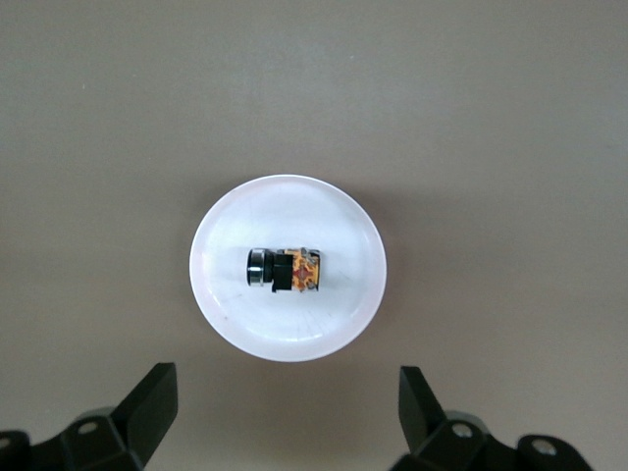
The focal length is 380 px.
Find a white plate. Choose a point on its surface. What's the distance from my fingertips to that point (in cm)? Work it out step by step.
Where the fingertips would meet: at (291, 375), depth ≈ 16.4 cm
White plate: at (278, 211), depth ≈ 35.9 cm
Ahead = object depth − fingertip depth = 35.9 − 16.4 = 19.5 cm
Right of the fingertips ≈ -2.5 cm
Down from the fingertips ≈ -8.4 cm
Straight-line distance = √(ahead² + right² + down²) = √(19.5² + (-2.5)² + (-8.4)²) = 21.4 cm
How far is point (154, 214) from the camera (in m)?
0.362
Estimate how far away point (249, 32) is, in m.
0.325
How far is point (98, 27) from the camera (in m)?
0.325
